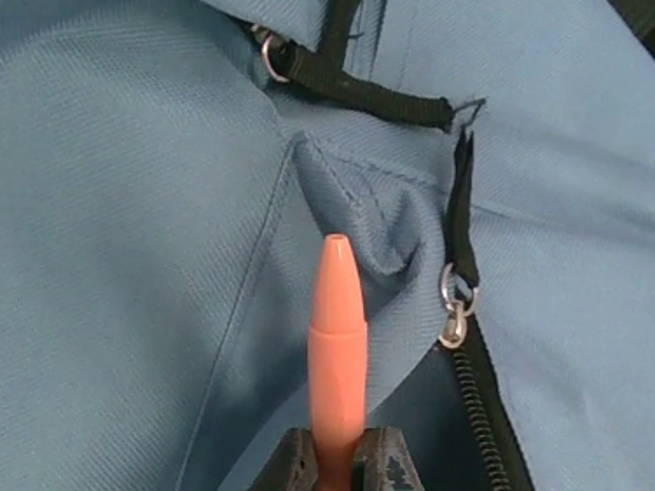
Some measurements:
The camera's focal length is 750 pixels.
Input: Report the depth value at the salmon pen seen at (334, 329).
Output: 12.9 centimeters
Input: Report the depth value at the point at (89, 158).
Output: 16.5 centimeters
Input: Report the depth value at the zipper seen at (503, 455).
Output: 15.5 centimeters
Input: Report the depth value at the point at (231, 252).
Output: 17.6 centimeters
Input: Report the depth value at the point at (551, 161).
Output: 21.5 centimeters
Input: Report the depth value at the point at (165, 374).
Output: 17.9 centimeters
